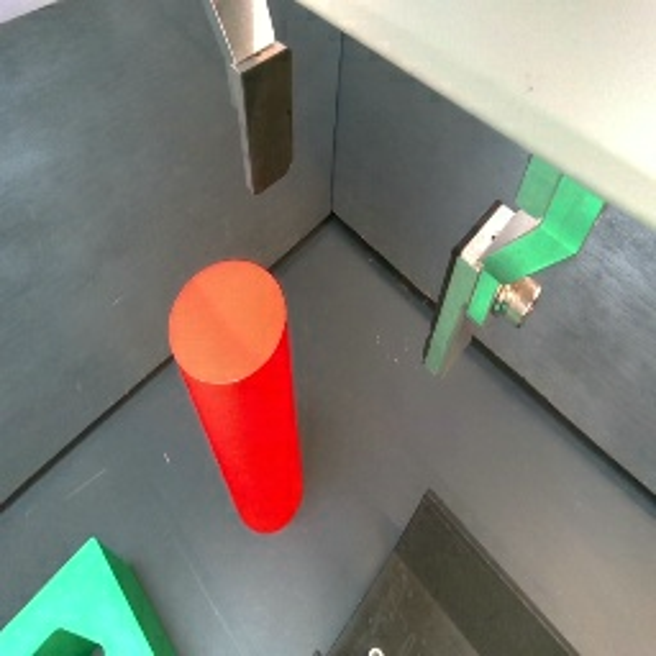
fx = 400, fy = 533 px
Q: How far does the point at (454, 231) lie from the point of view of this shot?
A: 34.5 cm.
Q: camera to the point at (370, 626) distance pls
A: 24.2 cm.
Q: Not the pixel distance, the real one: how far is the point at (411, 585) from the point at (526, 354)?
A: 16.2 cm.
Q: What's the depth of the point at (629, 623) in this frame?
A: 24.7 cm.
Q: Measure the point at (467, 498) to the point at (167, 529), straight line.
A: 21.1 cm.
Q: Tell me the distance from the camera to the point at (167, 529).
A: 27.6 cm.
